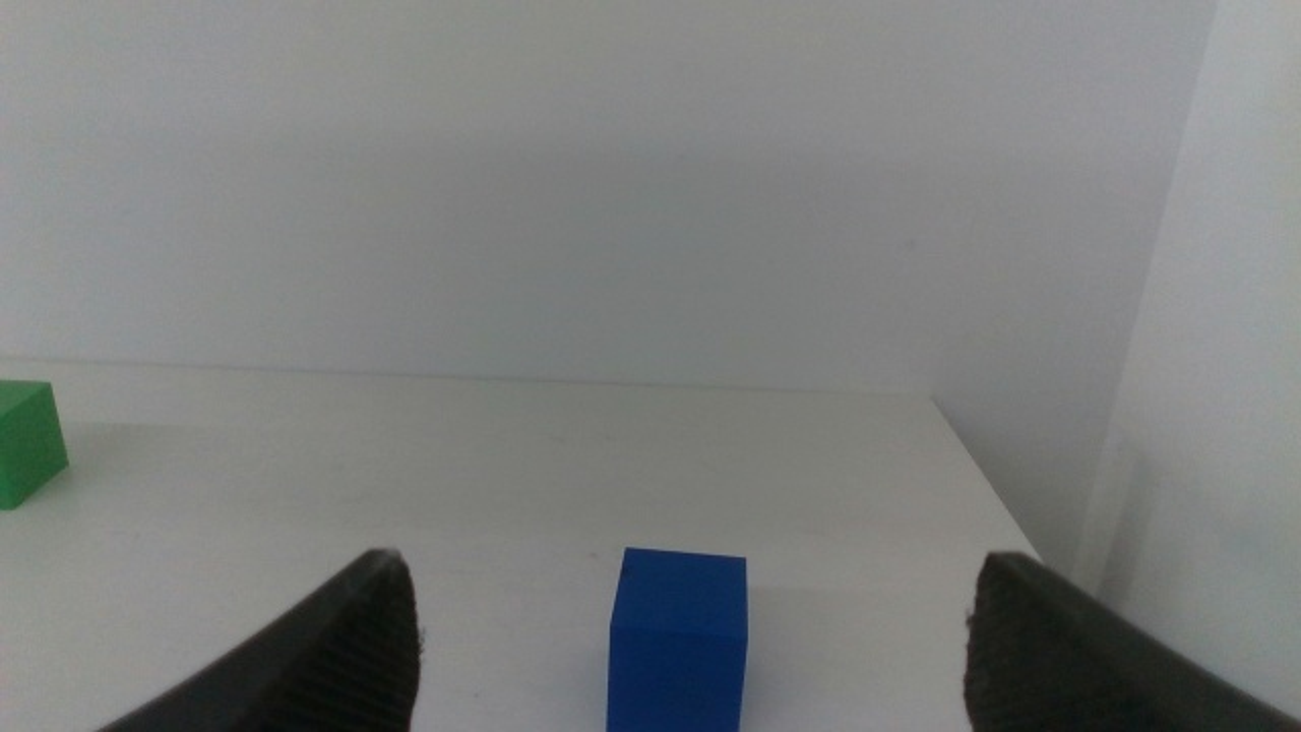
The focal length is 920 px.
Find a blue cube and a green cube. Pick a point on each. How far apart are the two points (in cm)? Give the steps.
Blue cube: at (679, 633), depth ≈ 32.4 cm
Green cube: at (33, 454), depth ≈ 49.4 cm
Gap across the image ≈ 34.2 cm
Depth gap = 49.4 - 32.4 = 17.0 cm
Total distance = sqrt(gap across the image^2 + depth gap^2) = sqrt(34.2^2 + 17.0^2) = 38.2 cm
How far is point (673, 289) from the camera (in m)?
0.640
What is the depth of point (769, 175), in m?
0.609
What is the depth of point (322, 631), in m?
0.092
